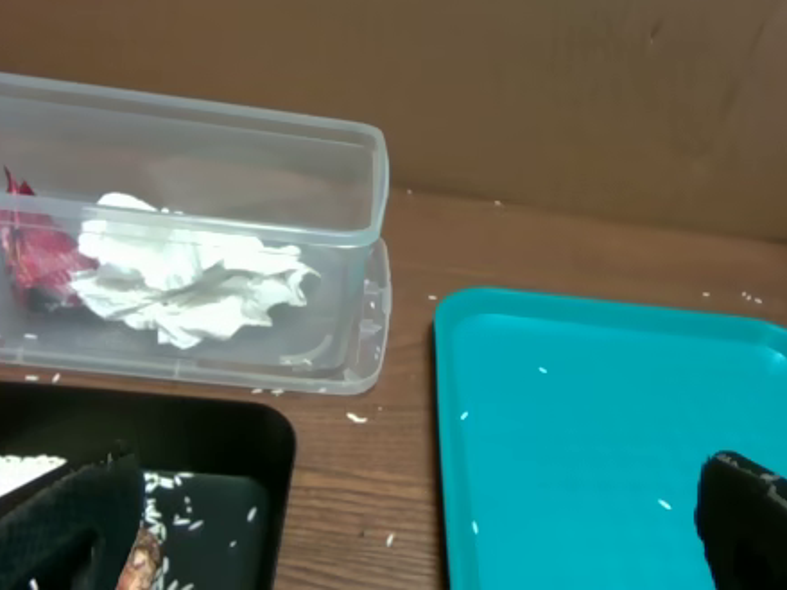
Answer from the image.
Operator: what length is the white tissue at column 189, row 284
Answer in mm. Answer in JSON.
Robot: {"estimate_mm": 128}
